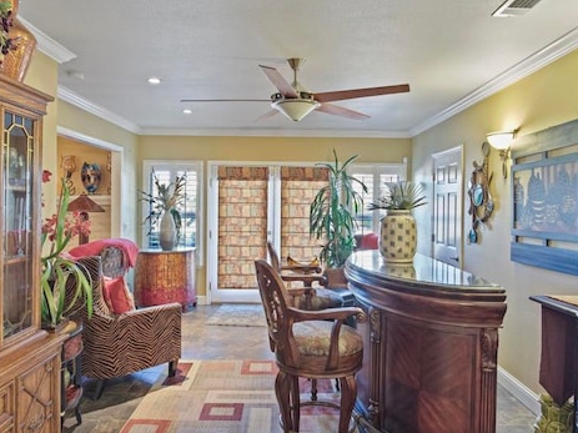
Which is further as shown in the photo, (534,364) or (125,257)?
(125,257)

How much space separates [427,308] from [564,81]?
189 cm

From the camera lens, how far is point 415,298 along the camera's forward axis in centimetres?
227

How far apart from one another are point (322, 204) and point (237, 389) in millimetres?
2530

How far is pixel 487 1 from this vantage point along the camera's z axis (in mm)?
2261

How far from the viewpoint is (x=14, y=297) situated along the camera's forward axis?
2.06 metres

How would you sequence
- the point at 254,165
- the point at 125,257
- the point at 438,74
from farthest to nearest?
the point at 254,165
the point at 125,257
the point at 438,74

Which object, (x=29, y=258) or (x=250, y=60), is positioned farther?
(x=250, y=60)

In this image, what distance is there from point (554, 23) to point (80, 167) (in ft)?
20.1

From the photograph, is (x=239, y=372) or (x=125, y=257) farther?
(x=125, y=257)

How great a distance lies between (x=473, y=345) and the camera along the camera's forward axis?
7.07 feet

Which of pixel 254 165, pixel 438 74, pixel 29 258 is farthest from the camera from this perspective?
pixel 254 165

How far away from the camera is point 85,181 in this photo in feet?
21.0

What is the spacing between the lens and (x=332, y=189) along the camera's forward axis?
17.1 ft

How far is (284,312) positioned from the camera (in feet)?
7.27

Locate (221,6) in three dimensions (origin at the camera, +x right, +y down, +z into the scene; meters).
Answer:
(-0.37, -1.14, 2.33)

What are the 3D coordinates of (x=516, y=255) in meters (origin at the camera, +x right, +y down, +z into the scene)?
(1.77, 0.30, 3.42)

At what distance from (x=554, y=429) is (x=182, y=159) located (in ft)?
17.6

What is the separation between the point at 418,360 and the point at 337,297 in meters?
1.26

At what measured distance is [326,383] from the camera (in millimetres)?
3650

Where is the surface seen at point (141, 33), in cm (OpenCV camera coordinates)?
(-93, -116, 270)

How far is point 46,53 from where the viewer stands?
2.93 metres

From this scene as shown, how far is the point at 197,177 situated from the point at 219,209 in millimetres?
557
